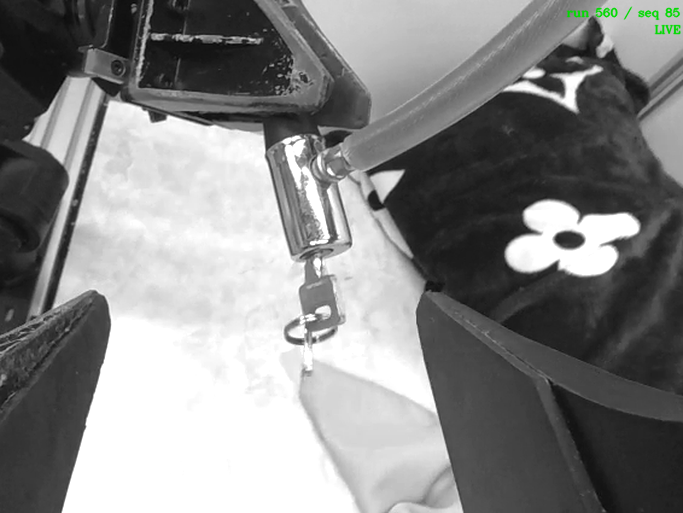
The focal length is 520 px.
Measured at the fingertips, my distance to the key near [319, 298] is one inch.
